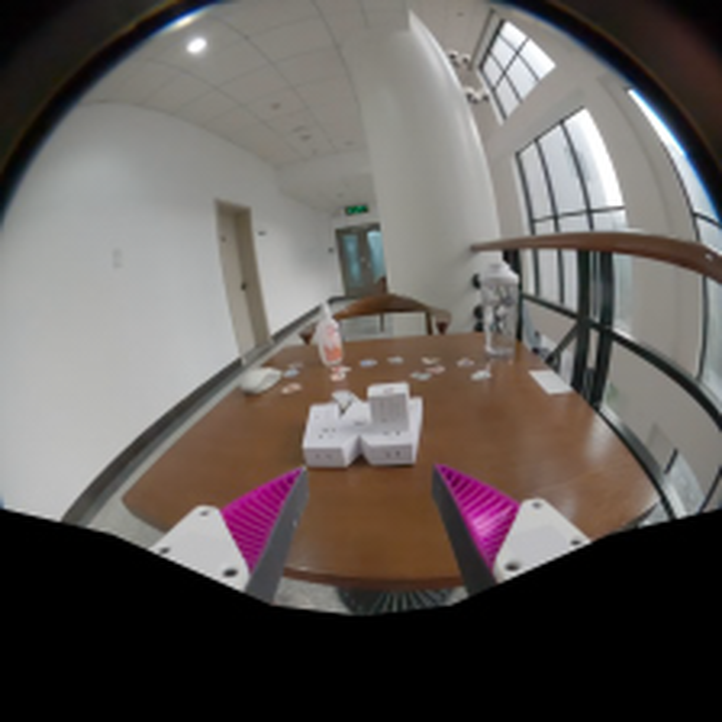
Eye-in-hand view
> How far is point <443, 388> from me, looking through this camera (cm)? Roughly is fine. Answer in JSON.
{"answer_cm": 49}
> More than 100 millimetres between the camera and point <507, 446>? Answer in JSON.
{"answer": true}
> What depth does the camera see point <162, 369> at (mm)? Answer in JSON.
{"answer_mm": 1998}
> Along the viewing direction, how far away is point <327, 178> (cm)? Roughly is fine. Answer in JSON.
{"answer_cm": 453}
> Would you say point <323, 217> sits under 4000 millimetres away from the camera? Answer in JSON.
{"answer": false}
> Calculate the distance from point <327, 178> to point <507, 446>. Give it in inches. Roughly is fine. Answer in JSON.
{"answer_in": 219}
